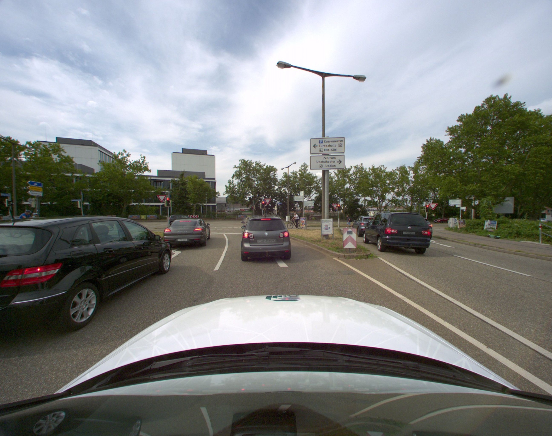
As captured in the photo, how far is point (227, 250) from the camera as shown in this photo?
913 centimetres

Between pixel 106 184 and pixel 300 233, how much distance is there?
40885mm

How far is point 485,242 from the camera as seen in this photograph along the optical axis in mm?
12204

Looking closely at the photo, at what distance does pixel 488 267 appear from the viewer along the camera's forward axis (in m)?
6.39

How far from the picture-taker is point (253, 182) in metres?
43.8

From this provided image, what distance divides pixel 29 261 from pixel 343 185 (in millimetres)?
51555

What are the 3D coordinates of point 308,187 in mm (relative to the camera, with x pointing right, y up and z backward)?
(6460, 6452, -46560)

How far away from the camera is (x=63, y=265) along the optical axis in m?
2.72

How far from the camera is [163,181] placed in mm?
57737

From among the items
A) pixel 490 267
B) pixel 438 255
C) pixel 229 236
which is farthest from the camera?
pixel 229 236

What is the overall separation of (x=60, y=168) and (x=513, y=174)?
72865mm

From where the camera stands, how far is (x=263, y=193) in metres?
43.8

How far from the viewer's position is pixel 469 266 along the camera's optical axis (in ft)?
21.1

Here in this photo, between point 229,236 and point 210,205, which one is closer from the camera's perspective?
point 229,236

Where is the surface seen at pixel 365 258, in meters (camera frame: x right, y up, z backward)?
(3.00, -1.44, -7.26)

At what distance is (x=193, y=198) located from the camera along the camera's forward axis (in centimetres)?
4070

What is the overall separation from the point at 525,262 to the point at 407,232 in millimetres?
3832

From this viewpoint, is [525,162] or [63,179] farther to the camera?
[63,179]

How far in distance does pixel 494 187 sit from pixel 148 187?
57.5 metres

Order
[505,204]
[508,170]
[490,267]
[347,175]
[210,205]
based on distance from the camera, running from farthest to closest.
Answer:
[210,205], [347,175], [505,204], [508,170], [490,267]

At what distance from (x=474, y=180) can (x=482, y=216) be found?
25.1 m

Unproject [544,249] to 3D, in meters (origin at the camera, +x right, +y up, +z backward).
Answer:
(12.28, -1.51, -9.58)
